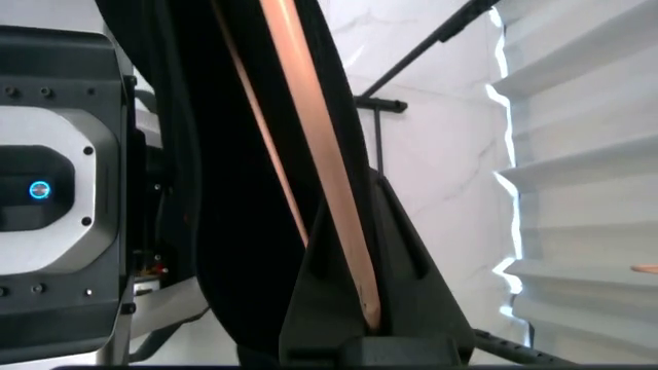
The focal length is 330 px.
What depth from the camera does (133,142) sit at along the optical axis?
324 millimetres

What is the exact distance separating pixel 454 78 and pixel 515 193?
0.561 metres

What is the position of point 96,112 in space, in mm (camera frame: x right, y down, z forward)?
(-211, -67, 303)

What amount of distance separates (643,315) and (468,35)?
121.0 cm

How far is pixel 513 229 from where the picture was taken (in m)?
1.409

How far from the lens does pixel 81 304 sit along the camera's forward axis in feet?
0.937

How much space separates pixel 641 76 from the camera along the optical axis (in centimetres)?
103.3

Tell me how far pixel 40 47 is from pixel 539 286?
5.064 ft

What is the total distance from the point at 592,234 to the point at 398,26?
3.469ft

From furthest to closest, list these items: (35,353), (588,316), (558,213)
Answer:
(558,213), (588,316), (35,353)

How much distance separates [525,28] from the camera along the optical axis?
1.442 meters

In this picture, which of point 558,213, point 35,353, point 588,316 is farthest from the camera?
point 558,213

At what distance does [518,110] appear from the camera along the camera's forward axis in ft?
4.797

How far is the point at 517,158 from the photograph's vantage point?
4.732 ft

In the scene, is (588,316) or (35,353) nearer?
(35,353)

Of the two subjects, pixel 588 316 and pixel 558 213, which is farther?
pixel 558 213

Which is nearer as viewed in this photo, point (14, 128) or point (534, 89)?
point (14, 128)

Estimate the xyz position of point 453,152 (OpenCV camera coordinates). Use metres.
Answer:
(0.521, -0.133, 1.359)

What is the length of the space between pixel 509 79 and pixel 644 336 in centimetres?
100.9

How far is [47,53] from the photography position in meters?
0.293

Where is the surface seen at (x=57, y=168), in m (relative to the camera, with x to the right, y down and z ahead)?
(-0.226, -0.014, 0.276)

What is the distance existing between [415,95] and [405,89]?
49 millimetres

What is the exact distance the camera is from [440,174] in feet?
4.335
